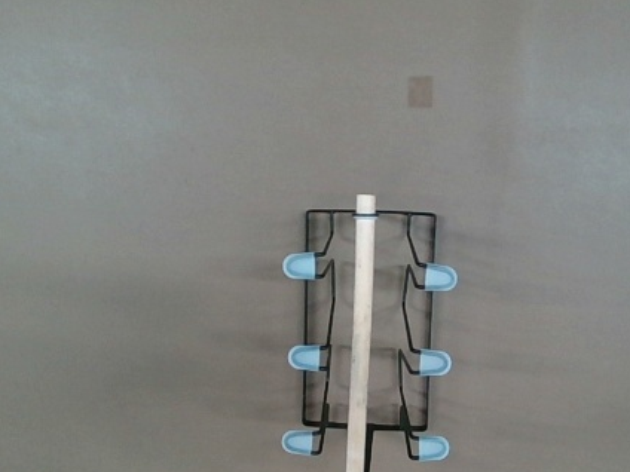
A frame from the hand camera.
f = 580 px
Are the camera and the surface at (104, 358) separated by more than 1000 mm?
No.
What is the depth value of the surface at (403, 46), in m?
Approximately 0.562 m.
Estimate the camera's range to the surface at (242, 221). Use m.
Approximately 0.594 m.
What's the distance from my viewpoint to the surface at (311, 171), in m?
Approximately 0.581 m.
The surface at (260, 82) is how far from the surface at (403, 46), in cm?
Approximately 14.2 cm.
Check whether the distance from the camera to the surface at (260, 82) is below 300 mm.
No.
